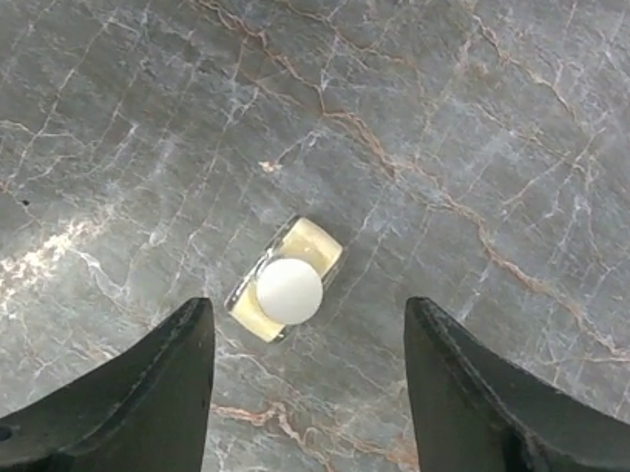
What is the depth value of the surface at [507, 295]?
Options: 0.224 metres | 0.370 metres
0.224 metres

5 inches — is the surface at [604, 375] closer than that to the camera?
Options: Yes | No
No

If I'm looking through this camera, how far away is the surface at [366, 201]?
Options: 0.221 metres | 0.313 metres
0.221 metres

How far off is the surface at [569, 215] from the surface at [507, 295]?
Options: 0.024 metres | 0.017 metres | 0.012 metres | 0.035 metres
0.035 metres

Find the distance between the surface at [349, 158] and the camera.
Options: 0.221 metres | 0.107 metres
0.221 metres

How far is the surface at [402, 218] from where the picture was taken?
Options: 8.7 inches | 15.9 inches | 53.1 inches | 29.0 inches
8.7 inches

